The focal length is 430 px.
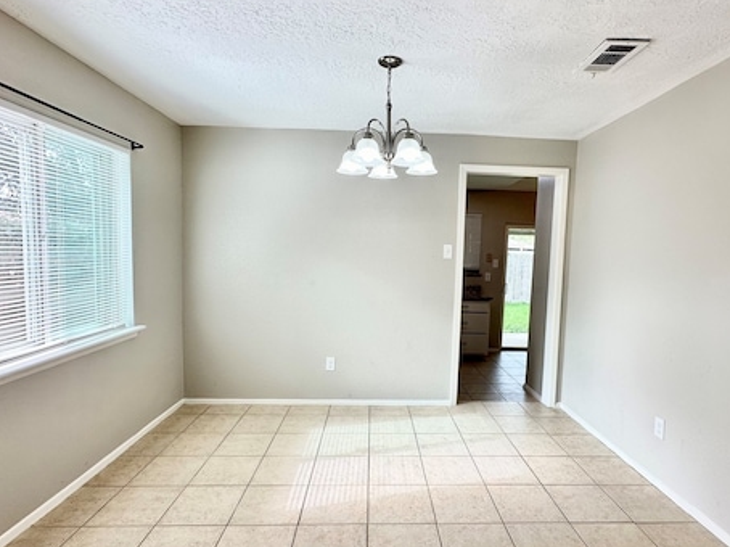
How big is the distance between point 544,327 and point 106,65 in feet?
12.1

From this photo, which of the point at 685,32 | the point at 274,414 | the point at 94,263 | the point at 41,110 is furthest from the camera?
the point at 274,414

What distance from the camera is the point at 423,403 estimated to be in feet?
12.1

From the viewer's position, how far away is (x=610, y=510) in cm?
213

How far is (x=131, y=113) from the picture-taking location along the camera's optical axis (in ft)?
9.51

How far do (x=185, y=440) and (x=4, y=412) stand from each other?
1.26 meters

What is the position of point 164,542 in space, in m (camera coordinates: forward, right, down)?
(1.97, -0.90, 1.23)

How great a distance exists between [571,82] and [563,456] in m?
2.34

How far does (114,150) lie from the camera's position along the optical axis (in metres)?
2.73

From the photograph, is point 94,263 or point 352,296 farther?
point 352,296

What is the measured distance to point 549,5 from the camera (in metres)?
1.64

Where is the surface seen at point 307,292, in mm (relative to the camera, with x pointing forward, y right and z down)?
(3635, -463, 163)

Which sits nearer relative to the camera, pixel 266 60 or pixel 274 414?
pixel 266 60

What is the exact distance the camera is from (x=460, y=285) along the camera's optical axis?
365 cm

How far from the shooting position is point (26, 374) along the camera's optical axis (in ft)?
6.64

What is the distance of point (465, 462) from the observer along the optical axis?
2.67m

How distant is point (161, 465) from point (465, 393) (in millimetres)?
2628

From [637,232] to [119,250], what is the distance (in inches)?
131

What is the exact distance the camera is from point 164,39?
2.11 m

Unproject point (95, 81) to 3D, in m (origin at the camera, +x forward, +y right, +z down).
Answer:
(2.55, -1.50, -1.08)

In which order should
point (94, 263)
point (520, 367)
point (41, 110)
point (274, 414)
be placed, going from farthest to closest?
point (520, 367), point (274, 414), point (94, 263), point (41, 110)

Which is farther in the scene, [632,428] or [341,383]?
[341,383]

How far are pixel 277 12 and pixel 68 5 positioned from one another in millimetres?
857
